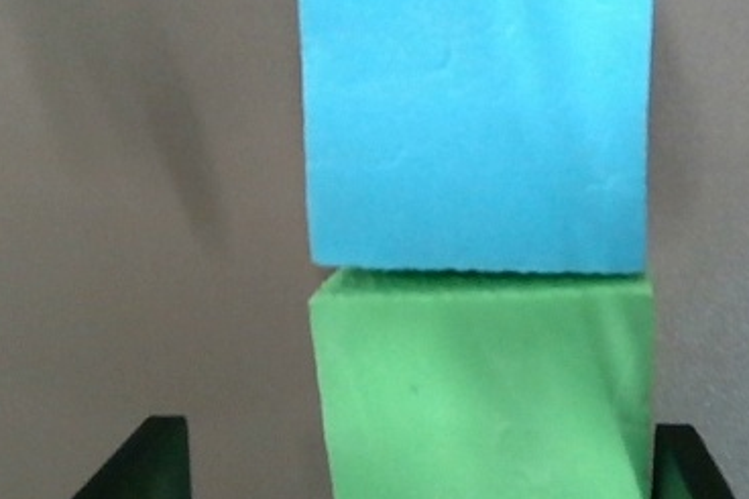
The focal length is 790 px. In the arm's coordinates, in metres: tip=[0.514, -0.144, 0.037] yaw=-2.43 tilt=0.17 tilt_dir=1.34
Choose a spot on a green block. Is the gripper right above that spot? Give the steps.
Green block: pixel (487, 400)
Where the gripper would land: (423, 464)
Error right in the image ≈ 0.016 m
Error up in the image ≈ 0.023 m
Image right, in the arm's axes = (cos(yaw), sin(yaw)) = (cos(-2.43), sin(-2.43)) = (-0.757, -0.653)
Image up, in the arm's axes = (-sin(yaw), cos(yaw)) = (0.653, -0.757)
Move = error right · image right + error up · image up = 0.016 · (-0.757, -0.653) + 0.023 · (0.653, -0.757) = (0.003, -0.028) m
Goal = tip + move = (0.514, -0.144) + (0.003, -0.028) = (0.517, -0.172) m
Length of the move = √(0.003² + (-0.028)²) = 0.028 m
Lined up (within 0.02 m)? 0.028 ≥ 0.02, so no
